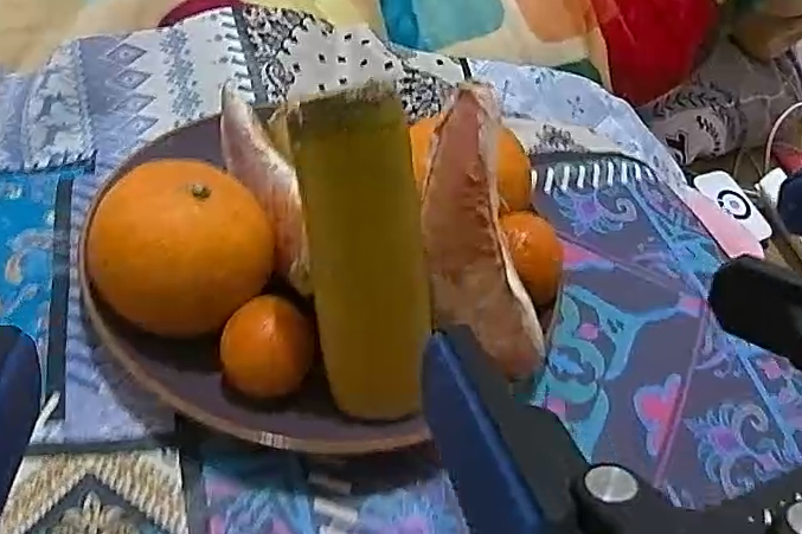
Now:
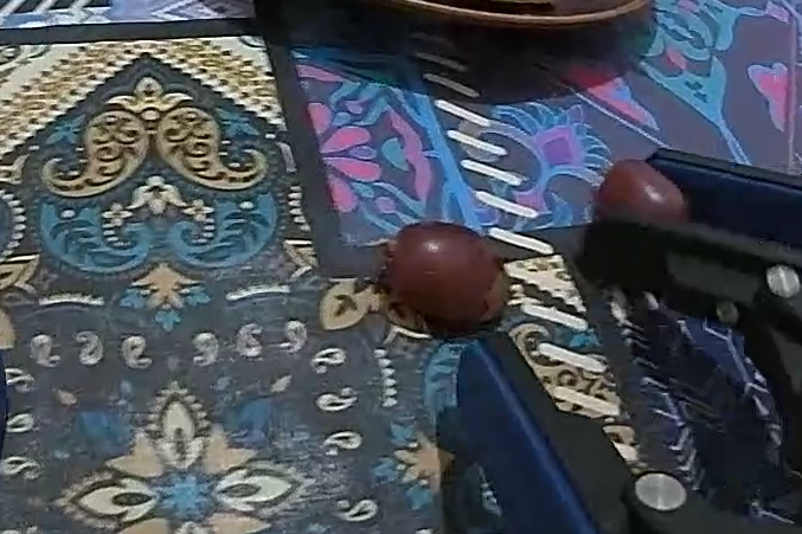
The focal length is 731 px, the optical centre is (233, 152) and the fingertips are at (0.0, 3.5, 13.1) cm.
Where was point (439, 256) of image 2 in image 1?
out of view
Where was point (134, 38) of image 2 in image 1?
[82, 454]
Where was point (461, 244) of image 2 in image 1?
out of view
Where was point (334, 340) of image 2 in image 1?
out of view
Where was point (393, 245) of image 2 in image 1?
out of view
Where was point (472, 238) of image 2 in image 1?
out of view
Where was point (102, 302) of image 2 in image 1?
out of view
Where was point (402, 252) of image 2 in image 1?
out of view
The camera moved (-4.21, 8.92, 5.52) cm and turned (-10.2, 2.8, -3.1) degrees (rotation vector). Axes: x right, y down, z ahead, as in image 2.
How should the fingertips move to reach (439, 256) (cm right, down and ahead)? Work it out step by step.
Same point in image 1: out of view, so can't triangulate
Estimated depth: about 13.5 cm
Right of the camera = (x - centre x) * depth / focal length = (439 - 233) * 13.5 / 731 = 3.8 cm
Down from the camera = (y - centre y) * depth / focal length = (256 - 152) * 13.5 / 731 = 1.9 cm
From the fingertips = (right, down, depth) - fingertips = (3.8, 1.9, 13.5) - (0.0, 3.5, 13.1) = (3.8, -1.6, 0.4) cm
Between the fingers? maybe
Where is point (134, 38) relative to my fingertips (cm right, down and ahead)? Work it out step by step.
Same point in image 1: (82, 454)
Lens distortion: too large to triangulate
Estimated depth: about 18.9 cm
Right of the camera = (x - centre x) * depth / focal length = (134 - 233) * 18.9 / 731 = -2.6 cm
Down from the camera = (y - centre y) * depth / focal length = (38 - 152) * 18.9 / 731 = -2.9 cm
From the fingertips = (right, down, depth) - fingertips = (-2.6, -2.9, 18.9) - (0.0, 3.5, 13.1) = (-2.6, -6.4, 5.8) cm
Between the fingers? no
